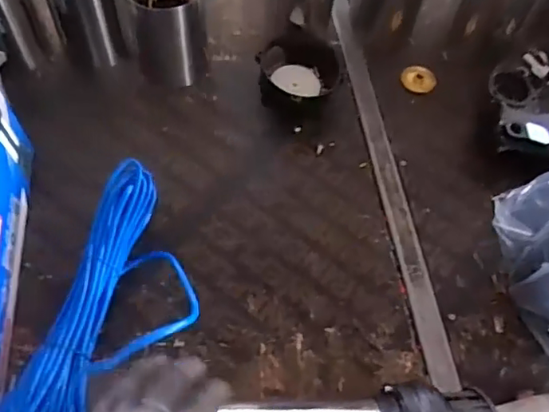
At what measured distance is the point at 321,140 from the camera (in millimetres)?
870

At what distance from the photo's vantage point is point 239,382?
662 mm

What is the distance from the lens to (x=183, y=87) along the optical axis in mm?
912

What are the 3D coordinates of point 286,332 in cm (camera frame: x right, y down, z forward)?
(1.5, 16.4, 70.7)

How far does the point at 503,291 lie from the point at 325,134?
13.68 inches

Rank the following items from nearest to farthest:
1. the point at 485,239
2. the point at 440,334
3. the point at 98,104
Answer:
the point at 440,334 → the point at 485,239 → the point at 98,104

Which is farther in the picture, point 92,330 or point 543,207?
point 543,207

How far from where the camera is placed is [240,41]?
973 millimetres

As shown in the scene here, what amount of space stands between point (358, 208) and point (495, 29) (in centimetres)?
41.3

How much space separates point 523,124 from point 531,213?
0.136m

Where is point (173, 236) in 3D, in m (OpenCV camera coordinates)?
(-0.143, 0.044, 0.766)

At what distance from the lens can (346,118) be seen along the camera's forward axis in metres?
0.897

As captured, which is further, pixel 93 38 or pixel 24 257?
pixel 93 38

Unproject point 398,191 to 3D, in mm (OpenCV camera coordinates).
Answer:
(186, -22, 828)

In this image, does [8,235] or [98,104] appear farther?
[98,104]

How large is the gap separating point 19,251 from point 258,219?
331mm

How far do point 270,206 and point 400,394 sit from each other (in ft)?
1.148

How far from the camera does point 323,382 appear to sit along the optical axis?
0.680m

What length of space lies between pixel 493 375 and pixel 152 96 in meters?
0.652

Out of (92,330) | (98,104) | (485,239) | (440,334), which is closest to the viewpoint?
(92,330)

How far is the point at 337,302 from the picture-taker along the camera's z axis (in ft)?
2.422

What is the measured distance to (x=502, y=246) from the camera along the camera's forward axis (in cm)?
76.5

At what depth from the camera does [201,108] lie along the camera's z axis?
2.942 ft
